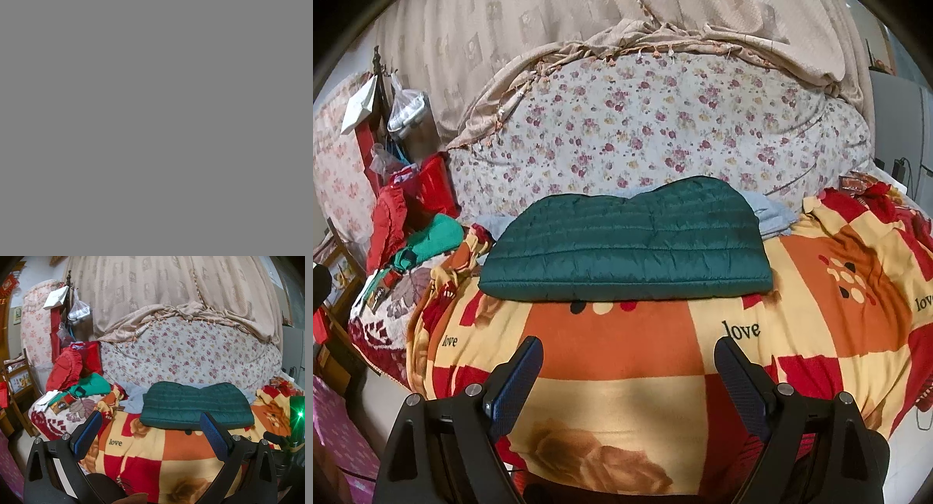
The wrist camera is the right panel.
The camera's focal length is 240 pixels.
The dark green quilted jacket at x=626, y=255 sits 0.305 m from the camera.
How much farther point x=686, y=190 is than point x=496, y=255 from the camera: 0.057 m.
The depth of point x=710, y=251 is 0.292 m.
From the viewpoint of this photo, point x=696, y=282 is 0.290 m away.
